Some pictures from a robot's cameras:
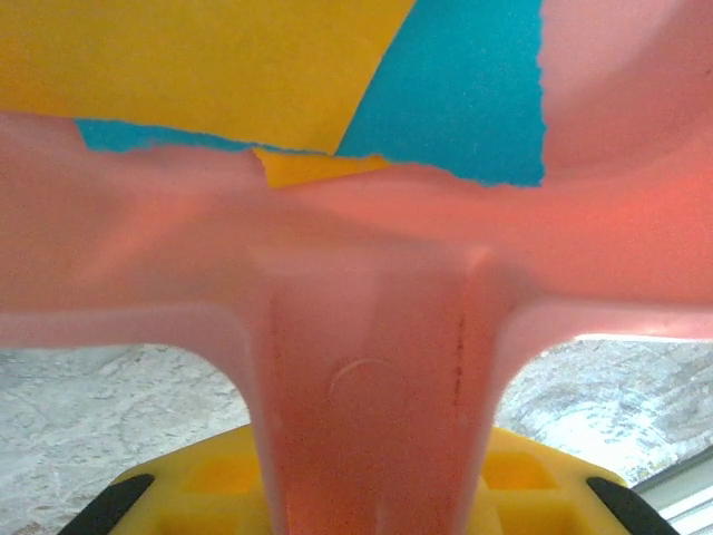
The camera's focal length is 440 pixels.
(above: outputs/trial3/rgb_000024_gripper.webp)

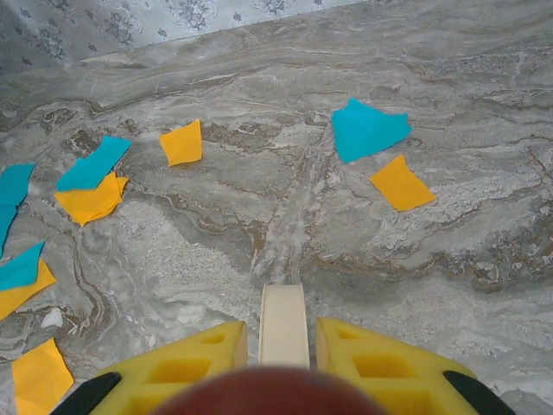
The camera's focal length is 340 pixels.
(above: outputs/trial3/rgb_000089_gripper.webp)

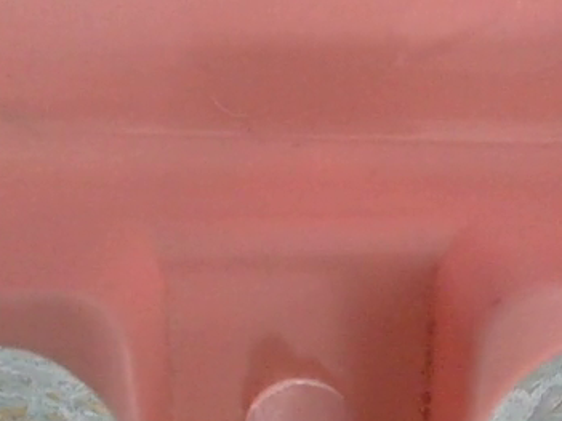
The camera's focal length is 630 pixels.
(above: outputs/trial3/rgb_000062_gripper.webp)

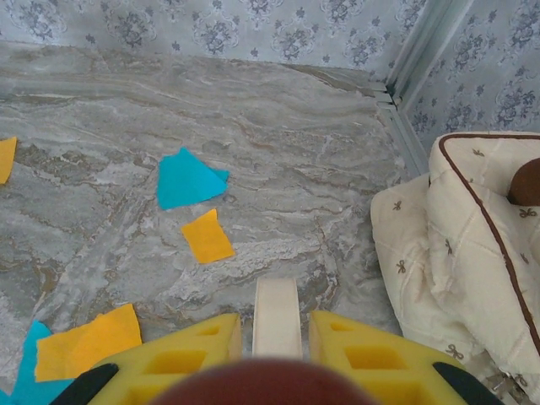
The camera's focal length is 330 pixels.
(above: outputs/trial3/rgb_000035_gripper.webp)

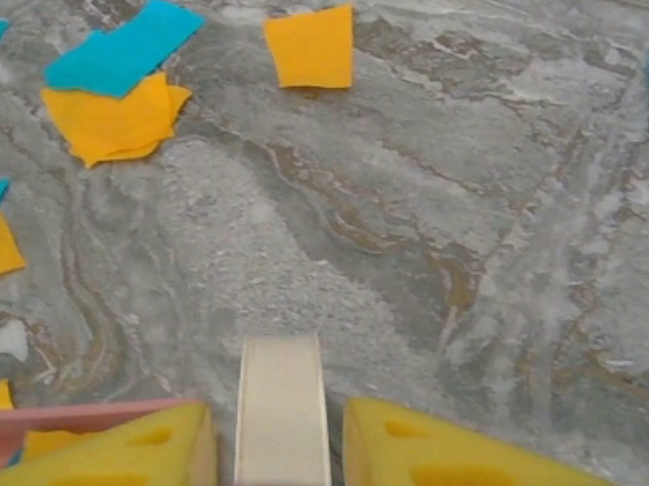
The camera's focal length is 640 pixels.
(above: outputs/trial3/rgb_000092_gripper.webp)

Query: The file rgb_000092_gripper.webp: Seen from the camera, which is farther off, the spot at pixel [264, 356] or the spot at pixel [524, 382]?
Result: I think the spot at pixel [524, 382].
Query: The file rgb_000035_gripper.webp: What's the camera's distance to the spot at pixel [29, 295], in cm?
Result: Somewhere near 26.9 cm.
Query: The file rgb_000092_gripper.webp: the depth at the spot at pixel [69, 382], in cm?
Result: It's roughly 26.7 cm from the lens.
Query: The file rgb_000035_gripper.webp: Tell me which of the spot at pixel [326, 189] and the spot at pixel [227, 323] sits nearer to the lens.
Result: The nearer one is the spot at pixel [227, 323].
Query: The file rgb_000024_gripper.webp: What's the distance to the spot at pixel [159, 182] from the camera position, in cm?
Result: Around 6.4 cm.
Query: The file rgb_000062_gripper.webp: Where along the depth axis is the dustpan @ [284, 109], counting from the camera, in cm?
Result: Close to 7.0 cm.
